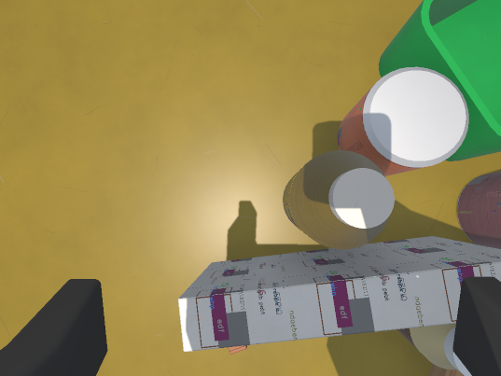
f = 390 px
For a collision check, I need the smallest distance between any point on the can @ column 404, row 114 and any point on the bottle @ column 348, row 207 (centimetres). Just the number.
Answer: 1.5
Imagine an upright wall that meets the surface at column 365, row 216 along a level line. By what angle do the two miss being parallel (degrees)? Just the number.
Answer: 90
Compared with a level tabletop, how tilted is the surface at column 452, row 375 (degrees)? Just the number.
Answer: 1
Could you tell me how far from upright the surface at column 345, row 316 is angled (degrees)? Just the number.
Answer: 90
